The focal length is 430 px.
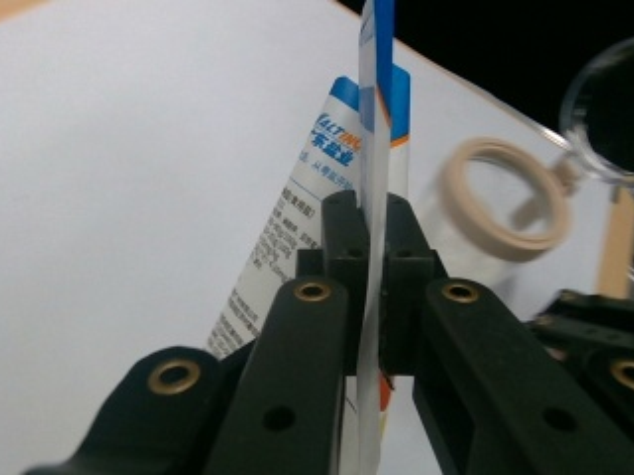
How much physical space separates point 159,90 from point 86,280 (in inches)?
6.40

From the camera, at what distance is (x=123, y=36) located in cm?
35.3

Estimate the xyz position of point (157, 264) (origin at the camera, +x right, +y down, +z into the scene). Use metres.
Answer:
(-0.097, 0.016, 0.266)

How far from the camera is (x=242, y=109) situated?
34.8 centimetres

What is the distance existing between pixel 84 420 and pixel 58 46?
27.4 cm

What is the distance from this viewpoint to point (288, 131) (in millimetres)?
348

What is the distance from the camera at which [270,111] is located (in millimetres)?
354

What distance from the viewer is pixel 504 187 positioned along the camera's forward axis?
0.379 metres

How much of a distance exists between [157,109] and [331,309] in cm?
29.9

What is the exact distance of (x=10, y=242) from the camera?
25.0cm

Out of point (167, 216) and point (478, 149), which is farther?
point (167, 216)

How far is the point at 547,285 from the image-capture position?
0.340m

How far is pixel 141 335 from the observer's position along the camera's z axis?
0.243 meters

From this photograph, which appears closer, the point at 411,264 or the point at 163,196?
the point at 411,264

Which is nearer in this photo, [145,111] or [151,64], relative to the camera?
[145,111]

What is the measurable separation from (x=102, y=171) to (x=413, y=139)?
25.1cm

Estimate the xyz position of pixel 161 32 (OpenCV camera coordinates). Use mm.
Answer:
(-131, -174, 367)
